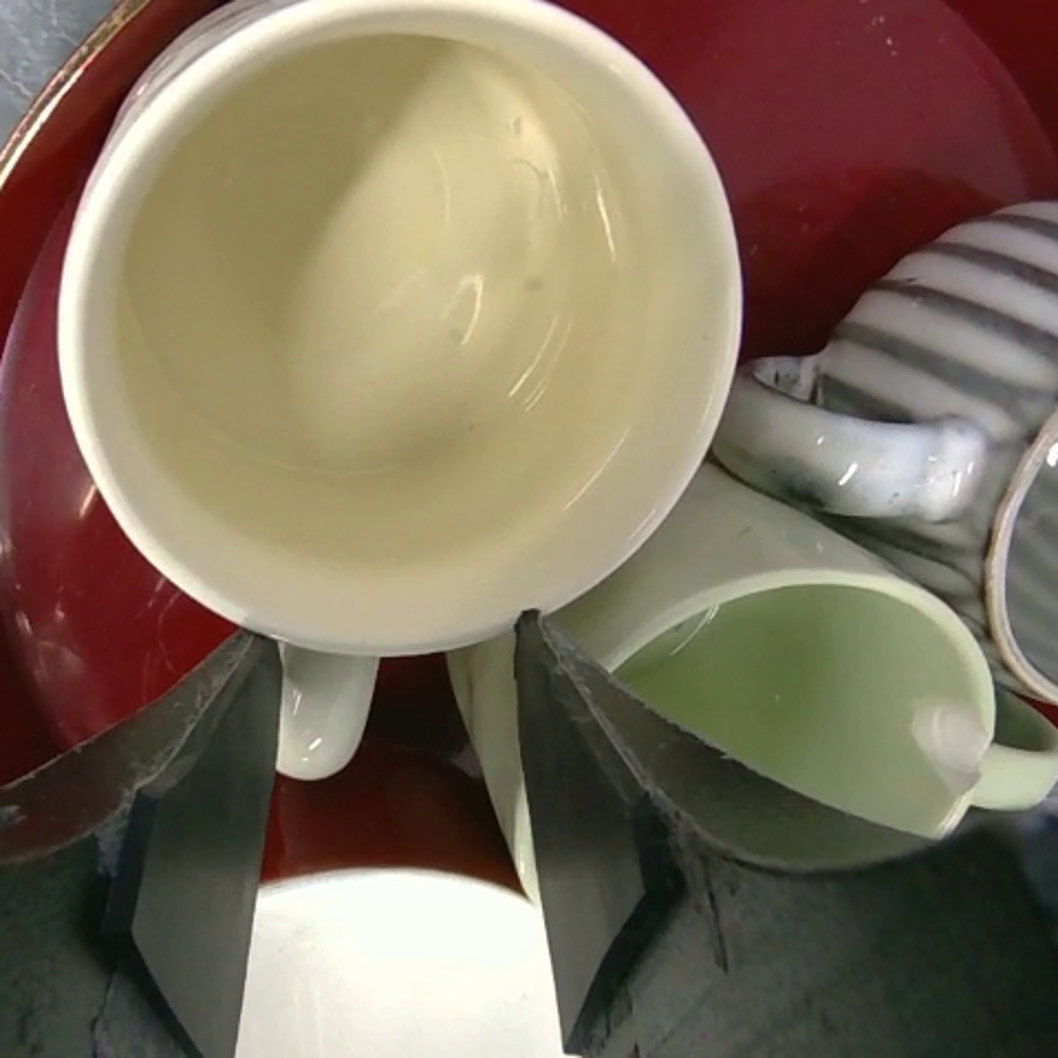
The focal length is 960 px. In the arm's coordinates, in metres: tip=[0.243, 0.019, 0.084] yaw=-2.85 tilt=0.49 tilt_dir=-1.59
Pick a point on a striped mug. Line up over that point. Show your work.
Striped mug: pixel (1056, 424)
Spot straight below the gripper: (397, 639)
Gap right in the picture: about 0.112 m
Gap up in the picture: about 0.028 m
Picture right, in the arm's axes = (cos(yaw), sin(yaw)) = (cos(-2.85), sin(-2.85)) = (-0.958, -0.287)
Picture up, in the arm's axes = (-sin(yaw), cos(yaw)) = (0.287, -0.958)
Move = gap right * picture right + gap up * picture up = 0.112 * (-0.958, -0.287) + 0.028 * (0.287, -0.958) = (-0.099, -0.059) m
New position = tip + move = (0.243, 0.019) + (-0.099, -0.059) = (0.144, -0.040) m
Length of the move = sqrt((-0.099)^2 + (-0.059)^2) = 0.115 m
Lined up to begin with (within 0.02 m)? 0.115 >= 0.02, so no
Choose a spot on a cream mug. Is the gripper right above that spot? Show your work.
Cream mug: pixel (402, 307)
Spot straight below the gripper: (397, 639)
Gap right in the picture: about 0.006 m
Gap up in the picture: about 0.045 m
Picture right, in the arm's axes = (cos(yaw), sin(yaw)) = (cos(-2.85), sin(-2.85)) = (-0.958, -0.287)
Picture up, in the arm's axes = (-sin(yaw), cos(yaw)) = (0.287, -0.958)
Move = gap right * picture right + gap up * picture up = 0.006 * (-0.958, -0.287) + 0.045 * (0.287, -0.958) = (0.007, -0.045) m
New position = tip + move = (0.243, 0.019) + (0.007, -0.045) = (0.250, -0.026) m
Length of the move = sqrt(0.007^2 + (-0.045)^2) = 0.046 m
Lined up (within 0.02 m)? 0.046 >= 0.02, so no
